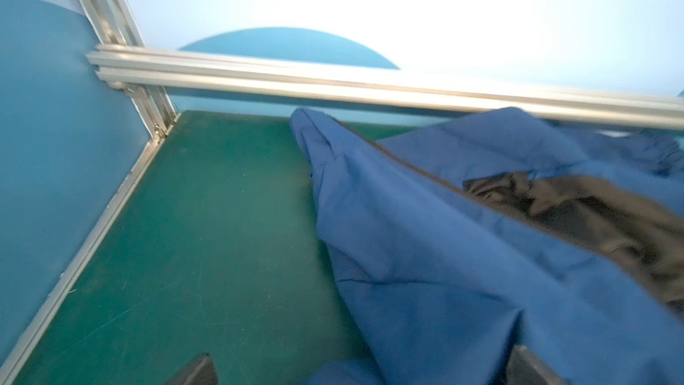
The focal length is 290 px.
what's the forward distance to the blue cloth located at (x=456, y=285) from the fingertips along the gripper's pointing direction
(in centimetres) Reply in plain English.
9.0 cm ahead.
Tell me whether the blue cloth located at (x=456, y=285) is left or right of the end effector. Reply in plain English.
Easy: right.
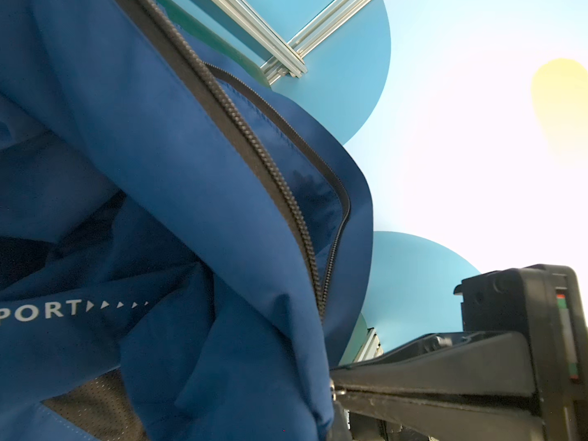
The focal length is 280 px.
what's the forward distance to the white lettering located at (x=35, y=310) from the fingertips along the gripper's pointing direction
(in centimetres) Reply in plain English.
6.1 cm ahead.
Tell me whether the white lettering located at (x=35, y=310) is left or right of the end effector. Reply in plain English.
Easy: left.
